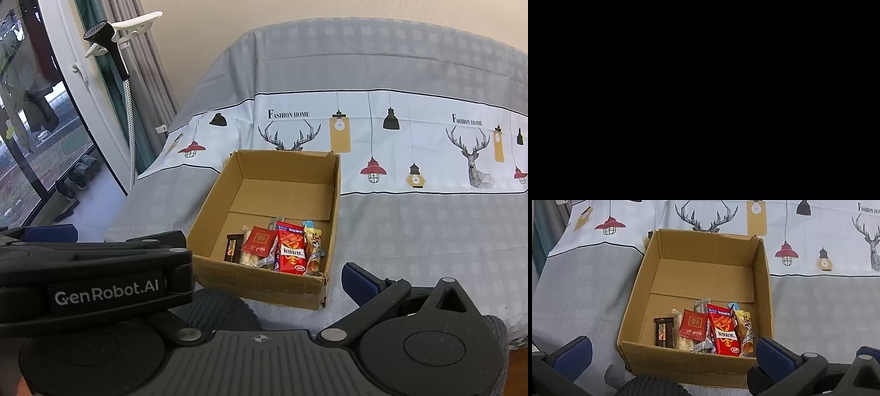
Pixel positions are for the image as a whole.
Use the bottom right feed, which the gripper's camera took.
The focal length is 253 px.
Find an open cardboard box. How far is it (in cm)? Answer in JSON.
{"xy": [699, 271], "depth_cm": 69.6}
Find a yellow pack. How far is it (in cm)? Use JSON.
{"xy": [746, 331], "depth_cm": 53.1}
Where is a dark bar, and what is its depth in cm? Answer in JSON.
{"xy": [664, 332], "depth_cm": 55.0}
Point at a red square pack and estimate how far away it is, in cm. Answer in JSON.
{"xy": [693, 325], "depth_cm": 53.0}
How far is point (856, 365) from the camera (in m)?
0.07
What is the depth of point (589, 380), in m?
0.44
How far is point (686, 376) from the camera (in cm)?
49.0
